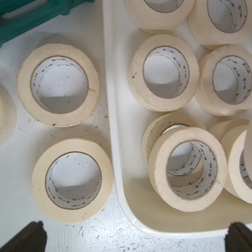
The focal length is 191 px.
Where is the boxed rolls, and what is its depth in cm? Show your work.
Pixel: (135, 72)
Endpoints: (156, 112), (170, 35)
Apparent span = sqrt((170 - 156)^2 + (112 - 35)^2) = 78 px
Physical span ≈ 12.0 cm
Depth = focal length * physical span / apparent span = 191 * 12.0 / 78 = 29.4 cm
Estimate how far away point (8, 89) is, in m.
0.30
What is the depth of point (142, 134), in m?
0.34
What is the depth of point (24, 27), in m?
0.27
